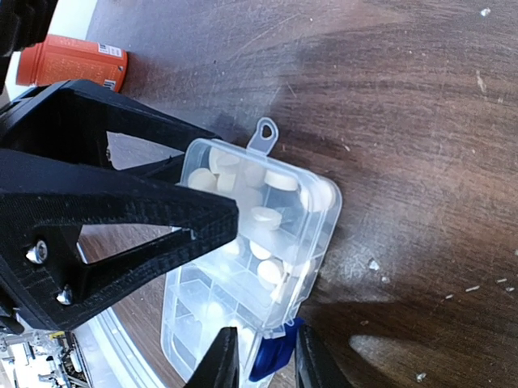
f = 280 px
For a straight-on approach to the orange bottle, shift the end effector 17.6cm left and 12.3cm up.
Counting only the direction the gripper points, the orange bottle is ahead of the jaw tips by 14.1cm.
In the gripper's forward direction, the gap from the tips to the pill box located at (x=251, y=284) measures 1.4cm.
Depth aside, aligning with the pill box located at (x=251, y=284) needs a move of 0.6cm left and 1.5cm up.
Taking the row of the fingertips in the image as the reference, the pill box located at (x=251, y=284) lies above it.
